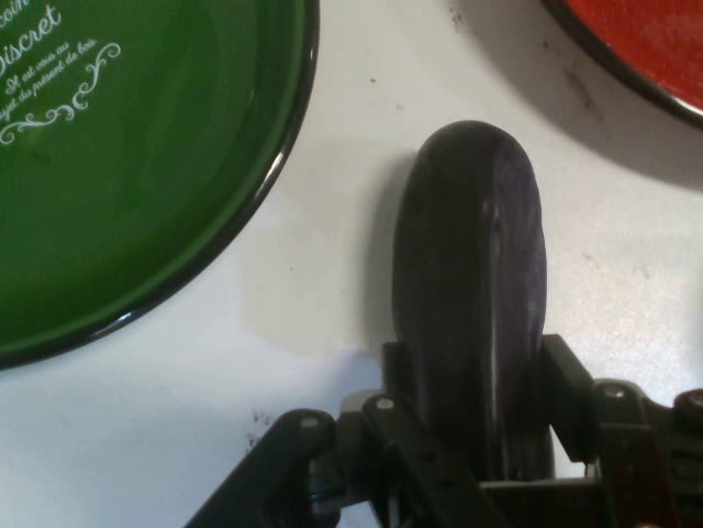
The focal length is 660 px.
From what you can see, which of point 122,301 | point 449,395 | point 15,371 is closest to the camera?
point 449,395

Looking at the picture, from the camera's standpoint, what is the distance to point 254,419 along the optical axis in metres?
0.220

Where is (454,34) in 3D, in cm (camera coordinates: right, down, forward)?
(3.7, -8.3, 24.3)

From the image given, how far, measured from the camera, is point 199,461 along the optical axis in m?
0.217

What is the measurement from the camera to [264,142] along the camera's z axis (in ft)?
0.674

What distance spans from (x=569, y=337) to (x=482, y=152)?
0.077 meters

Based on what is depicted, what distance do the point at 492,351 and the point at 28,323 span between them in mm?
144

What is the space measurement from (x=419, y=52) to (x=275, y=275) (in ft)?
0.316

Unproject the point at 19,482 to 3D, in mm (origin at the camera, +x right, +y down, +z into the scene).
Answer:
(-107, 70, 215)

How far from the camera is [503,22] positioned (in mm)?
245

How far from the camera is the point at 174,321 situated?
0.225 meters

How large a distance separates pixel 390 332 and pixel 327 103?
8.5cm

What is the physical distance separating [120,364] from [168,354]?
0.016 m

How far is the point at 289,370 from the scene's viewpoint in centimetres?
22.2

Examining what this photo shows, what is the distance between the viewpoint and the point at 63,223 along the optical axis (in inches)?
8.95

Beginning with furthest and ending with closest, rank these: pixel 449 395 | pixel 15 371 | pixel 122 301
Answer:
pixel 15 371
pixel 122 301
pixel 449 395

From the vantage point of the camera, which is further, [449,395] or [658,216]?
[658,216]

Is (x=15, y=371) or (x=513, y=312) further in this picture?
(x=15, y=371)

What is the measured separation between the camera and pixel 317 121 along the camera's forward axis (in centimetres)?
23.7

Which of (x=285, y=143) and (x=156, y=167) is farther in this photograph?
(x=156, y=167)

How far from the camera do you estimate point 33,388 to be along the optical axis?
0.220 meters

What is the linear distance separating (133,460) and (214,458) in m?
0.026

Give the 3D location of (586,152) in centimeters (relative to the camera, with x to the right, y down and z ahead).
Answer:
(8.3, -3.9, 23.7)
